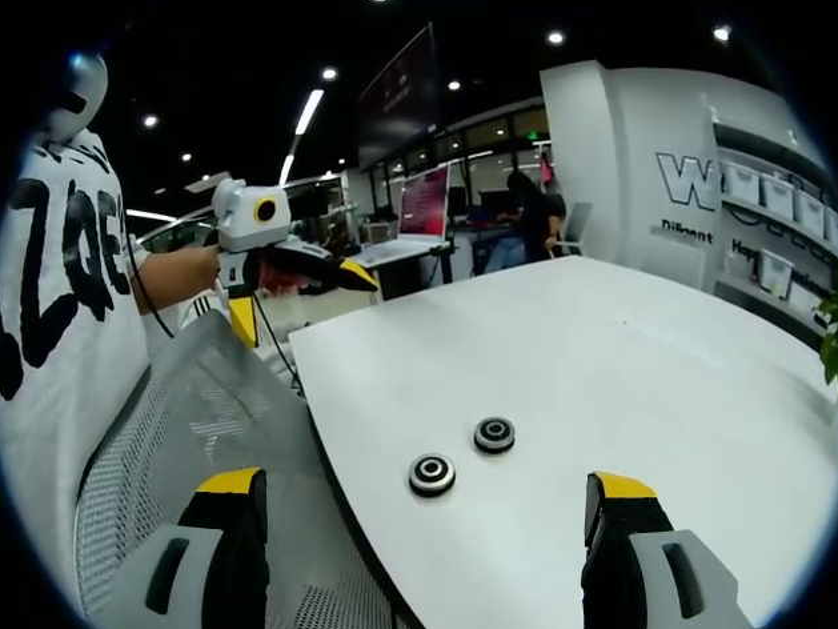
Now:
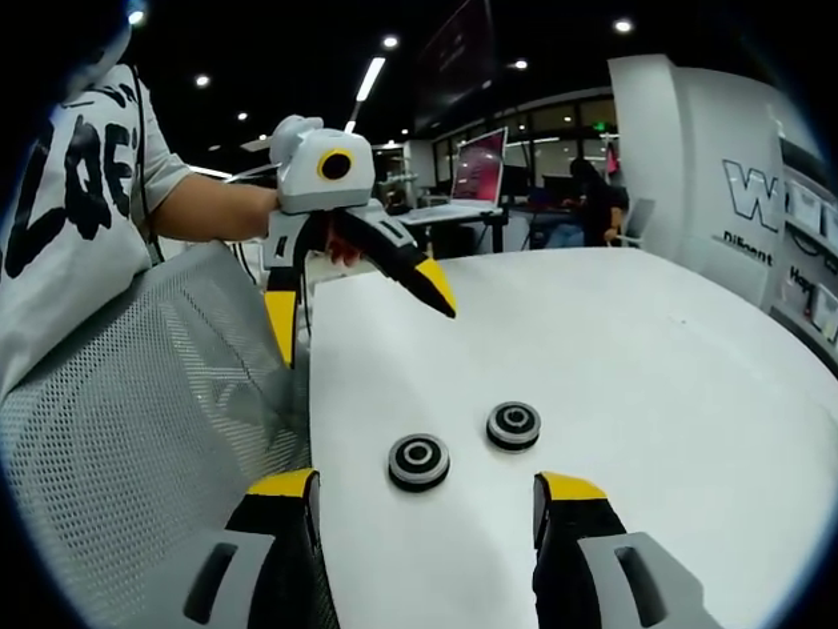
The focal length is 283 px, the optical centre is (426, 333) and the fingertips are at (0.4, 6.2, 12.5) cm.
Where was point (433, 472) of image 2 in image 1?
[444, 480]
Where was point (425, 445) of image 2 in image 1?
[435, 461]
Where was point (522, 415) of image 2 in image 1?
[500, 426]
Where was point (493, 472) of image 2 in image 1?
[488, 473]
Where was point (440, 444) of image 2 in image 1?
[446, 459]
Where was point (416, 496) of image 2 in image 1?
[434, 500]
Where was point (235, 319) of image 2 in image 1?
[241, 381]
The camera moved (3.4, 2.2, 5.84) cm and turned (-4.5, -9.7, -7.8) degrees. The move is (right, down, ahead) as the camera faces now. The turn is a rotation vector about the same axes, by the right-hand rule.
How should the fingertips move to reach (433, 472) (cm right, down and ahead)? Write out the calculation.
In image 1: (444, 480)
Lens distortion: small
Without the rotation = (444, 480) rotated by (4.5, 9.7, 7.8) degrees = (473, 460)
Disparity in x = 473 - 433 = 40 px
Pixels from centre = 473 - 426 = 47 px
Depth = (focal length * move right - pixels from centre * move ahead) / disparity = (283 * 3.4 - 47 * 5.84) / 40 = (962.2 - 274.48) / 40 = 687.72 / 40 = 17.2 cm
Right of the camera: about 0.4 cm
Down from the camera: about 9.3 cm
Offset = (right, down, depth) - fingertips = (0.4, 9.3, 17.2) - (0.4, 6.2, 12.5) = (0.0, 3.1, 4.7) cm
Would closing now pinch that exact spot? no
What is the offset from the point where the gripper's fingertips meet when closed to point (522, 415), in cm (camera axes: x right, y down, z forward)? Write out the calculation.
In image 1: (500, 426)
Lens distortion: too large to triangulate
Depth by eye: about 20.7 cm
Right of the camera: about 7.5 cm
Down from the camera: about 6.4 cm
Offset = (right, down, depth) - fingertips = (7.5, 6.4, 20.7) - (0.4, 6.2, 12.5) = (7.1, 0.2, 8.2) cm
Would closing now pinch that exact spot? no
